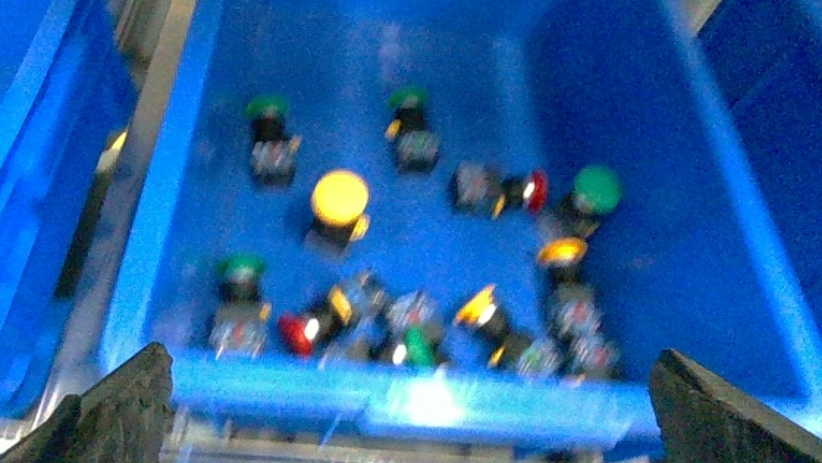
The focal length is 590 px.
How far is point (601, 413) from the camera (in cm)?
26.9
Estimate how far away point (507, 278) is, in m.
0.46
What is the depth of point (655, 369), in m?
0.10
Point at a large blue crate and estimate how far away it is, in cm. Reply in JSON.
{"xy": [546, 71], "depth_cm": 59.7}
